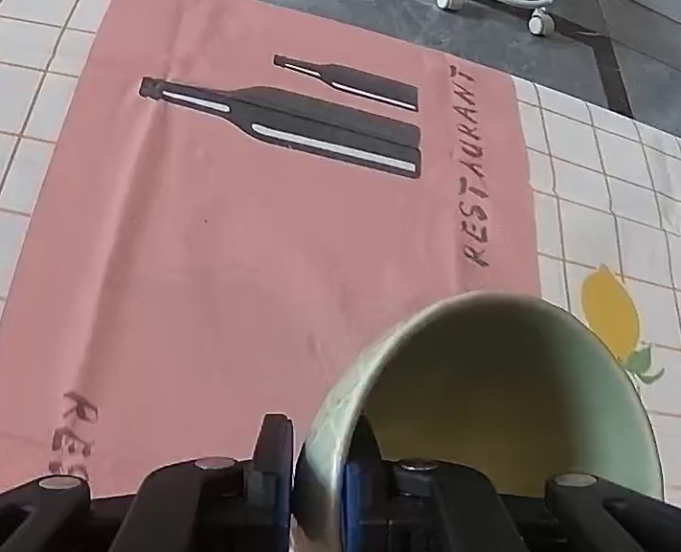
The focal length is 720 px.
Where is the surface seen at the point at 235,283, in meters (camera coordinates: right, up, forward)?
(-0.052, -0.004, 0.355)

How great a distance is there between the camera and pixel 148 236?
1.150 ft

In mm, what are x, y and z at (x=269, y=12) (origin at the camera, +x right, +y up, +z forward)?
(-47, 177, 459)

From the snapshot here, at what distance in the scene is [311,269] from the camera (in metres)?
0.374

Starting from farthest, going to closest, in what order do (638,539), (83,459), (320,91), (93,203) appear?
(320,91)
(93,203)
(83,459)
(638,539)

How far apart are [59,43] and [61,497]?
36.9cm

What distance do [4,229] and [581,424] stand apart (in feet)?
0.922

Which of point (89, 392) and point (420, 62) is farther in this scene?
point (420, 62)

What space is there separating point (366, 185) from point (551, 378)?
9.96 inches

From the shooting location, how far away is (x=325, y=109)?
0.428m

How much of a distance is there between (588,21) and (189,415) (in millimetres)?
1317

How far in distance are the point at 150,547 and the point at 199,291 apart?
0.274 meters

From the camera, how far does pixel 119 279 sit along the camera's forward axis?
13.19 inches

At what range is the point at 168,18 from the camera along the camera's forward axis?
0.424m

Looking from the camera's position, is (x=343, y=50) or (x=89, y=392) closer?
(x=89, y=392)

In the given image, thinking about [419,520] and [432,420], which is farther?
[432,420]

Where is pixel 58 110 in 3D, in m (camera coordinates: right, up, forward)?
(-0.156, 0.092, 0.368)

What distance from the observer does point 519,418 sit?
179 mm

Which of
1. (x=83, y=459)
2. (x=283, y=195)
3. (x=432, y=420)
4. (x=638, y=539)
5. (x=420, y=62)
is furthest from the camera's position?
(x=420, y=62)

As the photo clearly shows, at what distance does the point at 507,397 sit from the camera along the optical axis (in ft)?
0.586

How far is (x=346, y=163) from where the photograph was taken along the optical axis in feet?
1.362

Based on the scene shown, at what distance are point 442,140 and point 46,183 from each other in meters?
0.244

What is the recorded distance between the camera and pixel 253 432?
1.056 ft
